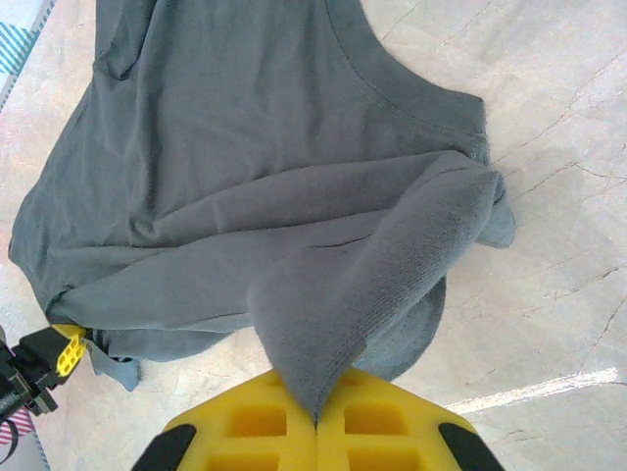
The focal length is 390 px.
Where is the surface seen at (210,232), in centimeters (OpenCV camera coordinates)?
(-9.5, -0.5, 37.0)

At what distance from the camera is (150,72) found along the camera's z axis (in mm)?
378

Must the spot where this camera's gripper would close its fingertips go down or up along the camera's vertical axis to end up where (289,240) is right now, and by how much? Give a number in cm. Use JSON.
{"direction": "up", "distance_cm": 3.2}

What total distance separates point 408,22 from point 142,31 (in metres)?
0.264

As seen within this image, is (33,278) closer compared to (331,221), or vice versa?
(331,221)

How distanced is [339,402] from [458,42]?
252 millimetres

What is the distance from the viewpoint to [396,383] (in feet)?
1.000

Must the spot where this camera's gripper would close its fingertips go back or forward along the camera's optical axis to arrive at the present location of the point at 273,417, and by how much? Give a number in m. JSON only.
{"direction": "back", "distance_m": 0.021}

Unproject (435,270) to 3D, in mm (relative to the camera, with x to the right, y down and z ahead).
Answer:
(37, 10, 111)

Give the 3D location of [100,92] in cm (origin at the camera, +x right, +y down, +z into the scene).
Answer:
(-22.7, -15.6, 41.5)

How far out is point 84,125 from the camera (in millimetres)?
473

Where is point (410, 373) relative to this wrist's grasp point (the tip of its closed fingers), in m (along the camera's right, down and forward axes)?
(0.078, 0.071, 0.205)

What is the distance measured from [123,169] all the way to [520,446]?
0.458 metres

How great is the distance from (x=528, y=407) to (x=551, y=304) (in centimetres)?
7.4

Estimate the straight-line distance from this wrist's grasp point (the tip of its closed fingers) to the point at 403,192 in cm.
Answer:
19.7

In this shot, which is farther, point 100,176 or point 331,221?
point 100,176

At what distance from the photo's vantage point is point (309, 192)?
0.305 meters

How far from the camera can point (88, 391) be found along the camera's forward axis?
57.0 centimetres

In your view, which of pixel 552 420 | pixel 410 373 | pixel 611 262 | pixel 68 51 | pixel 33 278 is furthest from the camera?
pixel 33 278

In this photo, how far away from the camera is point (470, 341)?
271mm

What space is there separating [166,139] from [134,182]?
6.2cm

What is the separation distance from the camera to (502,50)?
9.24 inches

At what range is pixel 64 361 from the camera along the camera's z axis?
45.9cm

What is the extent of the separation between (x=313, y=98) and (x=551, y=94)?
16.3cm

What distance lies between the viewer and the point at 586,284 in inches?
9.08

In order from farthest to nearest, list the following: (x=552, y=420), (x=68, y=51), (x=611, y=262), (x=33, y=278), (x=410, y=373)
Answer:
1. (x=33, y=278)
2. (x=68, y=51)
3. (x=410, y=373)
4. (x=552, y=420)
5. (x=611, y=262)

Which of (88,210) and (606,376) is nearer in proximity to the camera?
(606,376)
